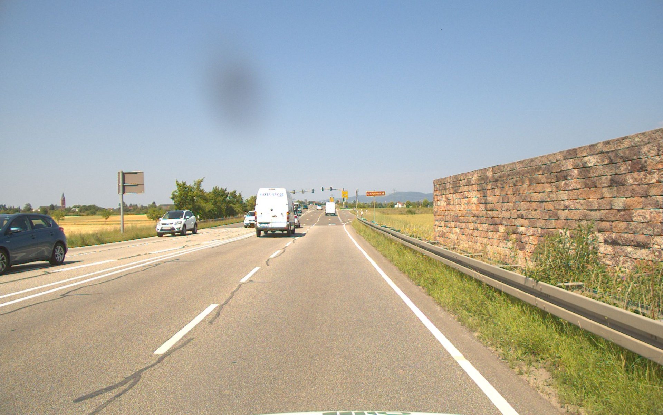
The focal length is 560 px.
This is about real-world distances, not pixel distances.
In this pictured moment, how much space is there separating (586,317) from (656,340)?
1.05 metres

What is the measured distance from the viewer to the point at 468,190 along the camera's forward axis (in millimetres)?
14510

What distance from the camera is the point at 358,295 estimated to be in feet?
32.9

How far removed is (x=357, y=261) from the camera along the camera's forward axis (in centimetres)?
1665

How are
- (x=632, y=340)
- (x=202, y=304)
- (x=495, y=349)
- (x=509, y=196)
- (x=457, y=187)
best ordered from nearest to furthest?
(x=632, y=340)
(x=495, y=349)
(x=202, y=304)
(x=509, y=196)
(x=457, y=187)

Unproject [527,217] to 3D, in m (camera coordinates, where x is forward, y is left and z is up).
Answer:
(10.70, -3.66, -0.25)

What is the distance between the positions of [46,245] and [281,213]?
52.6 ft

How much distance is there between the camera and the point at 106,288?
1087 centimetres

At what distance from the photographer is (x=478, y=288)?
8.24 m

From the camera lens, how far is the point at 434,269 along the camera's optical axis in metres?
11.7

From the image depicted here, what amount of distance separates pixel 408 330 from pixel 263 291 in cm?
414

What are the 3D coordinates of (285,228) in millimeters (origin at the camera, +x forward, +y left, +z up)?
(30366, 2827, -1275)

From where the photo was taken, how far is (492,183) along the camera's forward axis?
41.4 feet

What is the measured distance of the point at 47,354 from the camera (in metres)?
5.94

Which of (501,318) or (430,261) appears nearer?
(501,318)

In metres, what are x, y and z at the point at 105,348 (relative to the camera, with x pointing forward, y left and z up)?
(6.26, 2.59, -1.54)

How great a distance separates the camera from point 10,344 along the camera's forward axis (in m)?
6.40

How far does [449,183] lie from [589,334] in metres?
11.2

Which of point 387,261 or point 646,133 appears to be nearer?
point 646,133

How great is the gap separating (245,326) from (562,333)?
12.9 feet

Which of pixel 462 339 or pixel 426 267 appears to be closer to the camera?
pixel 462 339

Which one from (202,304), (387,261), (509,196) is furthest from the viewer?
(387,261)

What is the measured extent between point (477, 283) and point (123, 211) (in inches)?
1741
